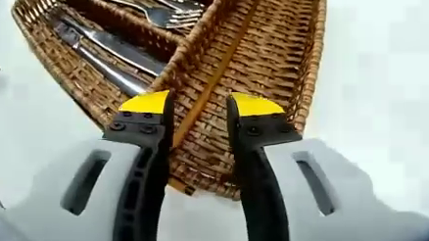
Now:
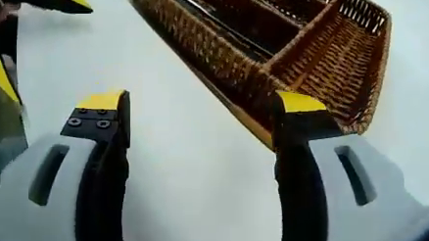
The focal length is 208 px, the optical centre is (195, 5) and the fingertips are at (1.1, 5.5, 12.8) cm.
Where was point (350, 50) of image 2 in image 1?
[275, 30]
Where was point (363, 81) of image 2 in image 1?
[300, 69]
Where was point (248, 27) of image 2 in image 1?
[134, 43]
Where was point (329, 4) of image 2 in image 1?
out of view
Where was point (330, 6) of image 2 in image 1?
out of view
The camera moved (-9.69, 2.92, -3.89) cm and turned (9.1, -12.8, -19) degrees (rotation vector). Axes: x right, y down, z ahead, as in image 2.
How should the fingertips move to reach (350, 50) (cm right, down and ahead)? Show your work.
In image 1: (275, 30)
Lens distortion: too large to triangulate
Estimated depth ≈ 21.8 cm
Right of the camera ≈ 20.7 cm
Down from the camera ≈ 6.1 cm
Offset = (right, down, depth) - fingertips = (20.7, 6.1, 21.8) - (1.1, 5.5, 12.8) = (19.6, 0.6, 9.0) cm
Would closing now pinch that exact spot? no
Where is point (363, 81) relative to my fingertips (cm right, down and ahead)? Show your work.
In image 1: (300, 69)
Lens distortion: too large to triangulate
Estimated depth ≈ 17.1 cm
Right of the camera ≈ 19.7 cm
Down from the camera ≈ 9.0 cm
Offset = (right, down, depth) - fingertips = (19.7, 9.0, 17.1) - (1.1, 5.5, 12.8) = (18.6, 3.5, 4.3) cm
Would closing now pinch that exact spot? no
